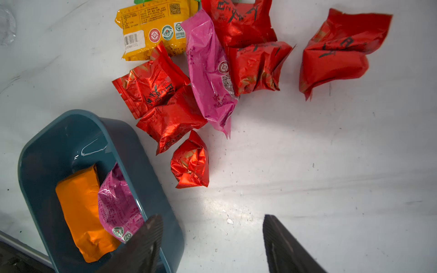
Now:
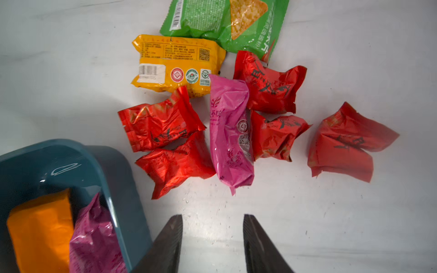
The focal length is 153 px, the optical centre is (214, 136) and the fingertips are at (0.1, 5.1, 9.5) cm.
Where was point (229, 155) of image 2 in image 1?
[215, 99]
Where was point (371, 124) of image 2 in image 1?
[360, 19]
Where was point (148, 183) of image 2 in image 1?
[153, 145]
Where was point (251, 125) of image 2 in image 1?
[229, 61]
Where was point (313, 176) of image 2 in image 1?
[307, 99]
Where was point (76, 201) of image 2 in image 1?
[101, 171]
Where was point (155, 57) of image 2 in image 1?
[134, 26]
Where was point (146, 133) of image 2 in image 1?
[140, 98]
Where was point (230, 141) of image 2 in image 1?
[214, 85]
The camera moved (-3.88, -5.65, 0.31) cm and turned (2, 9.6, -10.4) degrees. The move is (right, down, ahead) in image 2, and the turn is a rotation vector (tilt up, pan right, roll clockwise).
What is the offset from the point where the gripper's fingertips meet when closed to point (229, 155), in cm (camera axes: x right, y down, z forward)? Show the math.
Same point in image 1: (215, 99)
Lens distortion: small
With the camera's turn undone = (215, 99) rotated by (-2, -9.6, 10.4) degrees = (196, 103)
Disparity in y = 103 - 155 = -52 px
Pixels from centre = 103 - 136 = -33 px
Depth = (focal length * move down - pixels from centre * move ahead) / disparity = (153 * (-5.65) - (-33) * 0.31) / (-52) = (-864.45 - (-10.23)) / (-52) = -854.22 / (-52) = 16.4 cm
Right of the camera = (x - centre x) * depth / focal length = (229 - 214) * 16.4 / 153 = 1.6 cm
Down from the camera = (y - centre y) * depth / focal length = (155 - 136) * 16.4 / 153 = 2.0 cm
Offset = (right, down, depth) - fingertips = (1.6, 2.0, 16.4) - (0.1, 5.1, 9.5) = (1.5, -3.1, 6.9) cm
Between the fingers? no
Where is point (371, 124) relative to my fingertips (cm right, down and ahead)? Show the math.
Same point in image 1: (360, 19)
Lens distortion: small, but non-square pixels can throw off triangulation
Depth by eye ~ 15.1 cm
Right of the camera = (x - centre x) * depth / focal length = (371 - 214) * 15.1 / 153 = 15.5 cm
Down from the camera = (y - centre y) * depth / focal length = (124 - 136) * 15.1 / 153 = -1.2 cm
Offset = (right, down, depth) - fingertips = (15.5, -1.2, 15.1) - (0.1, 5.1, 9.5) = (15.4, -6.3, 5.6) cm
Between the fingers? no
